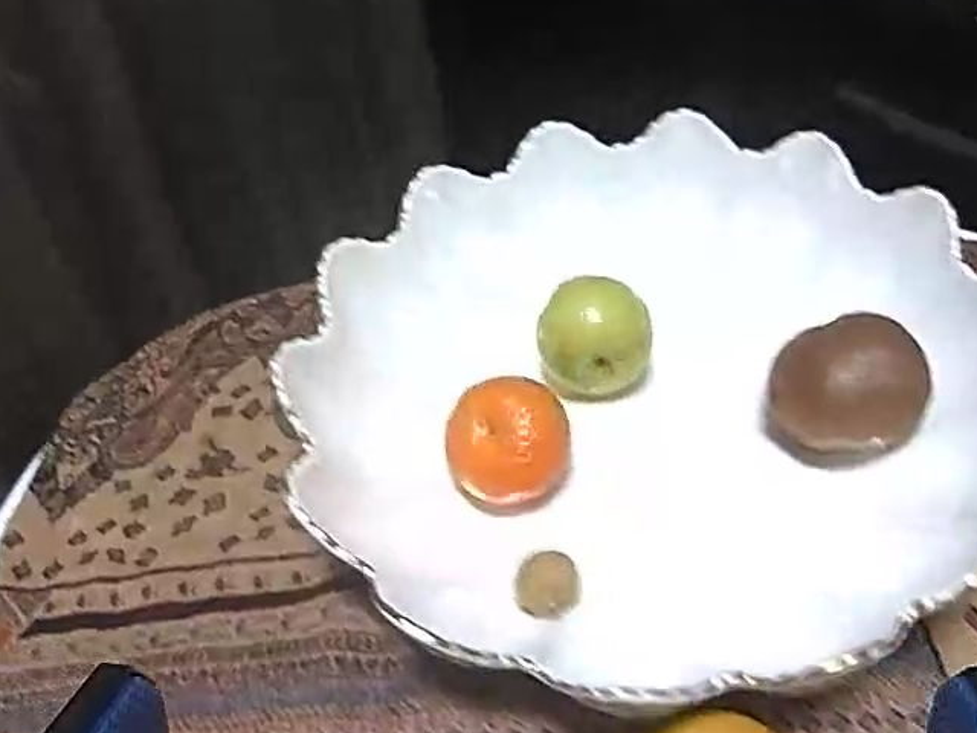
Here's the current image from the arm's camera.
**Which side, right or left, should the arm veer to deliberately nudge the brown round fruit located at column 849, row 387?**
Right

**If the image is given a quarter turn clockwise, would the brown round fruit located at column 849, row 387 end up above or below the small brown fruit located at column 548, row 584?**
Below

